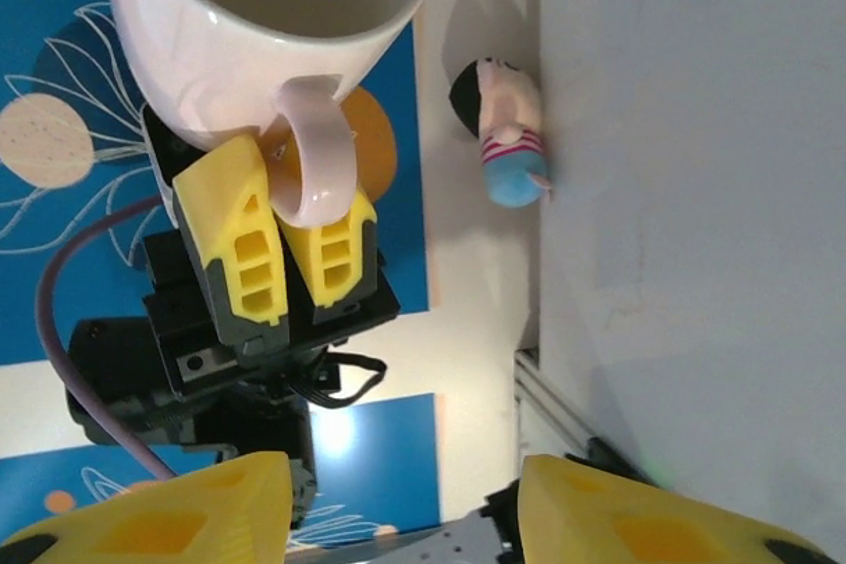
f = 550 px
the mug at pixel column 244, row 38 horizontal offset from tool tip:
left by 36 mm
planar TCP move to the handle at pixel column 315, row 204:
left by 23 mm and up by 27 mm
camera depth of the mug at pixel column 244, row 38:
120 mm
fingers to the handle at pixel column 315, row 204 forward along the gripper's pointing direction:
65 mm
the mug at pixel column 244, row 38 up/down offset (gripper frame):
up by 66 mm
